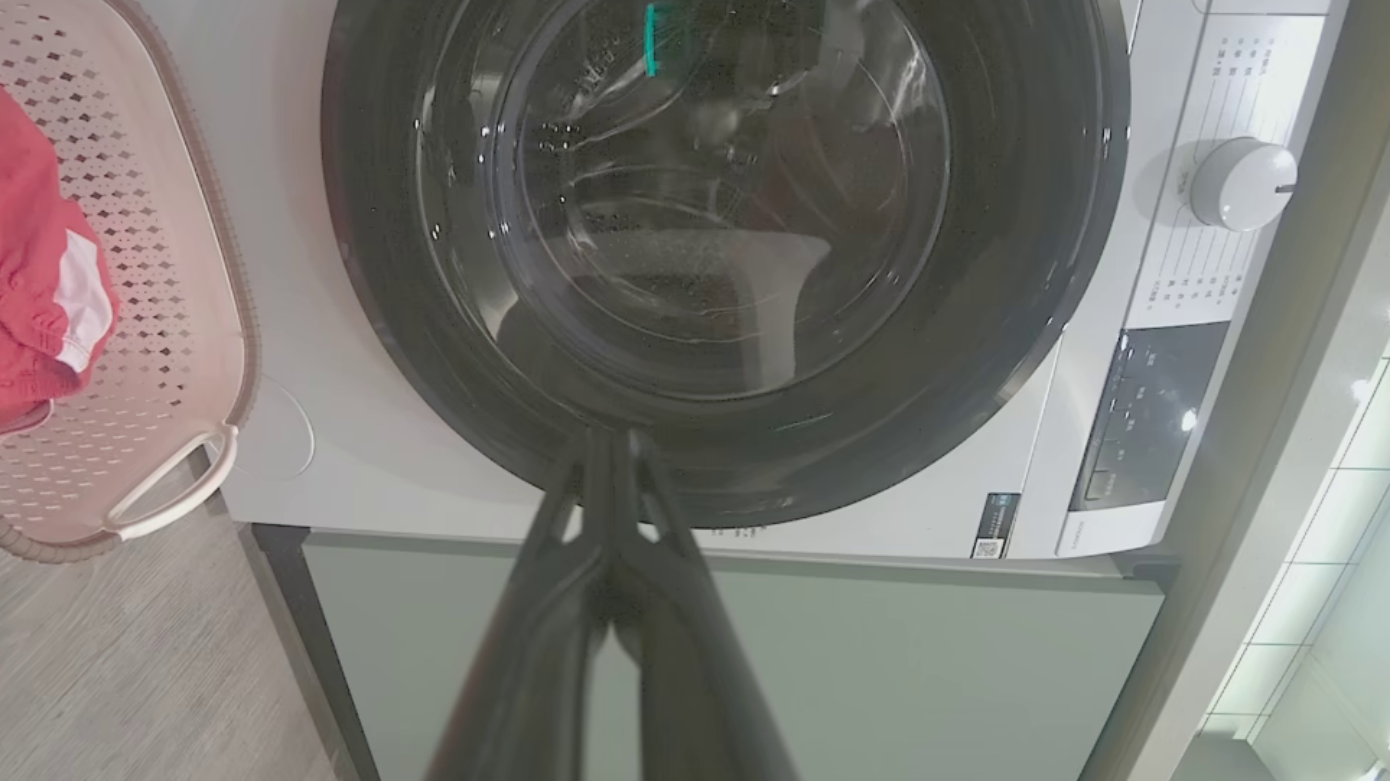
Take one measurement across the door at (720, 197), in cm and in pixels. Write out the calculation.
True size ~ 49.3 cm
Edges: (329, 197), (1117, 197)
Size in pixels = 1117 - 329 = 788 px
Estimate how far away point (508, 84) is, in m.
0.475
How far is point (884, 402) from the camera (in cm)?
50.4
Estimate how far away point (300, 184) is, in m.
0.509
